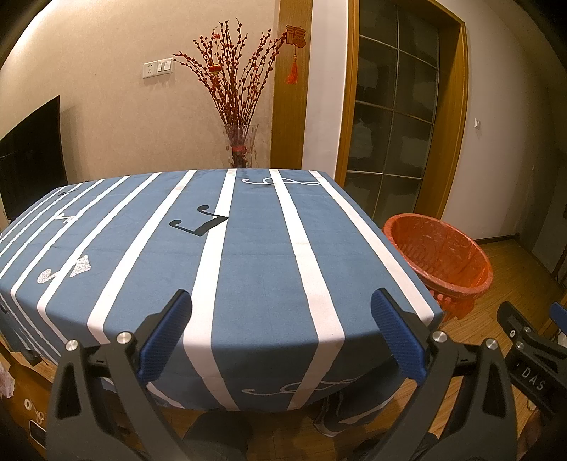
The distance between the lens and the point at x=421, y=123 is 129.7 cm.
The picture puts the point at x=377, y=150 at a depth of 139.3 cm.
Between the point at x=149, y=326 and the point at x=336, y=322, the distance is 18.5 cm.
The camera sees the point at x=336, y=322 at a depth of 21.0 cm.
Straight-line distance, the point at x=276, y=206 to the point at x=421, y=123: 161.5 cm.
